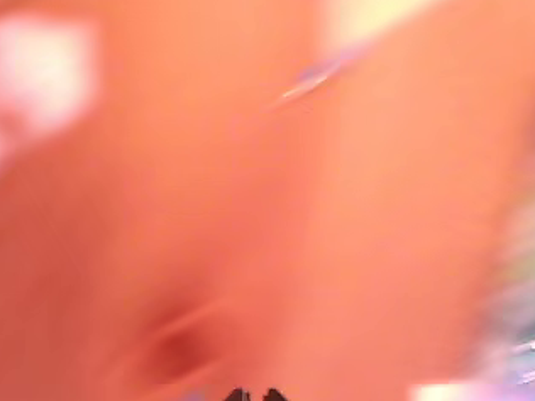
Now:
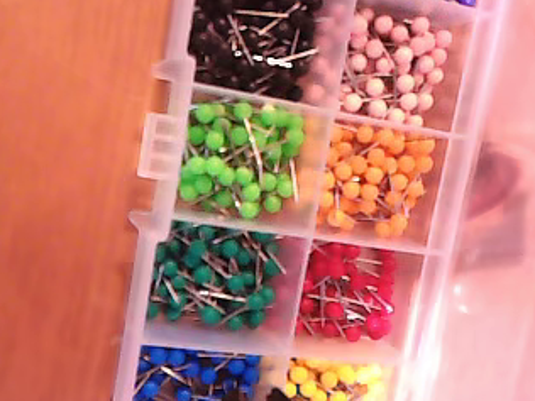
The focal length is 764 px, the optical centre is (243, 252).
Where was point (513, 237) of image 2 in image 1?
out of view
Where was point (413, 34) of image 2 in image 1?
out of view
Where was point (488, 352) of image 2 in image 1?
out of view
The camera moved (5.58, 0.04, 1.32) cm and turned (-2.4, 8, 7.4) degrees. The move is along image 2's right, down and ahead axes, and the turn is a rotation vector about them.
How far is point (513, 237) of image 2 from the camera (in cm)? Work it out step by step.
Same point in image 1: out of view, so can't triangulate
Depth by eye ≈ 19.0 cm
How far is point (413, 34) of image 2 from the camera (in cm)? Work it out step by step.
Same point in image 1: out of view, so can't triangulate
Depth by eye ≈ 16.4 cm
